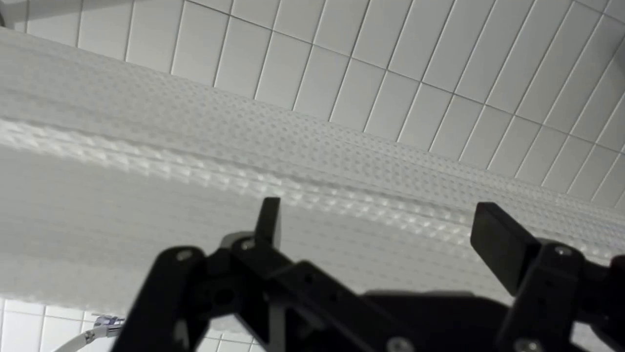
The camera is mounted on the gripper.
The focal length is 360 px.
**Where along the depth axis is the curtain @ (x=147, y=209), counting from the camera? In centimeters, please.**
21.4cm.

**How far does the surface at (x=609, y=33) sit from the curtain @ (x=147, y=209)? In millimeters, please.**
943mm.

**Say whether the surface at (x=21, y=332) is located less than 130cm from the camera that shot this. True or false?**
True.

